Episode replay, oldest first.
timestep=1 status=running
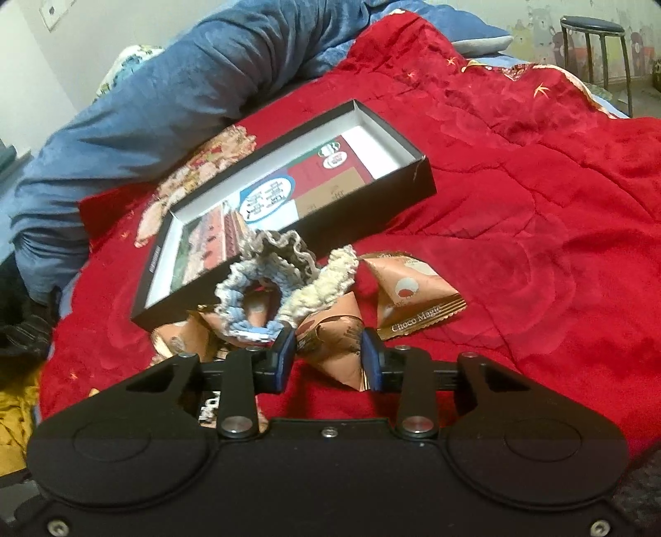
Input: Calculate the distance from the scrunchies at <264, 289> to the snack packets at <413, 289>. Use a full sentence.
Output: The actual distance between the scrunchies at <264, 289> and the snack packets at <413, 289> is close to 11 centimeters.
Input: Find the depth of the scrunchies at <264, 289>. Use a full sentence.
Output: From the viewpoint of this photo, the scrunchies at <264, 289> are 22 centimeters away.
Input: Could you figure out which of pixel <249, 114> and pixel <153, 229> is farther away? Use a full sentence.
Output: When pixel <249, 114> and pixel <153, 229> are compared by camera distance, the farther is pixel <249, 114>.
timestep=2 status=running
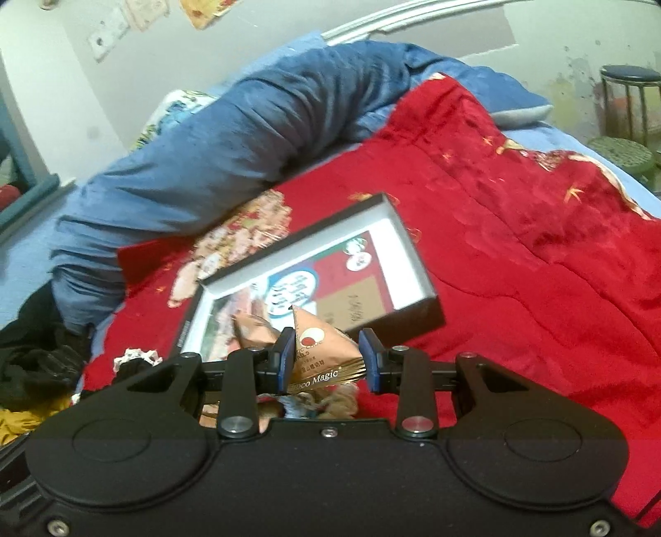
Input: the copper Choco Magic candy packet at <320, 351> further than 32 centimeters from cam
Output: no
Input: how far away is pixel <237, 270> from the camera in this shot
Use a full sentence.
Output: The estimated depth of pixel <237, 270> from the camera is 46 centimeters.
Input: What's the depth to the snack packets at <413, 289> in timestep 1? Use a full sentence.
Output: The snack packets at <413, 289> in timestep 1 appears at a camera distance of 17 centimeters.
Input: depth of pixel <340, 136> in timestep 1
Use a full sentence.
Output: Pixel <340, 136> in timestep 1 appears at a camera distance of 38 centimeters.
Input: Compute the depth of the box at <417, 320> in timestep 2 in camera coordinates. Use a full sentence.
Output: The distance between the lens and the box at <417, 320> in timestep 2 is 24 centimeters.
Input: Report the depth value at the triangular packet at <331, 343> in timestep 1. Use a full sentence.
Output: The image puts the triangular packet at <331, 343> in timestep 1 at a depth of 14 centimeters.
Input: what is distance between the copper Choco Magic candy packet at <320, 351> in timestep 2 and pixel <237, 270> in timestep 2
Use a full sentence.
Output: The direct distance between the copper Choco Magic candy packet at <320, 351> in timestep 2 and pixel <237, 270> in timestep 2 works out to 36 centimeters.
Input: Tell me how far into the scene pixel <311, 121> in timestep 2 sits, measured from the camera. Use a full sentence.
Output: Pixel <311, 121> in timestep 2 sits 71 centimeters from the camera.
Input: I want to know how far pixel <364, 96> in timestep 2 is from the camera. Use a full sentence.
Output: The distance between the lens and pixel <364, 96> in timestep 2 is 71 centimeters.
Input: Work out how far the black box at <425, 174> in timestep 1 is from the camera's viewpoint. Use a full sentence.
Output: The camera's distance to the black box at <425, 174> in timestep 1 comes out to 23 centimeters.
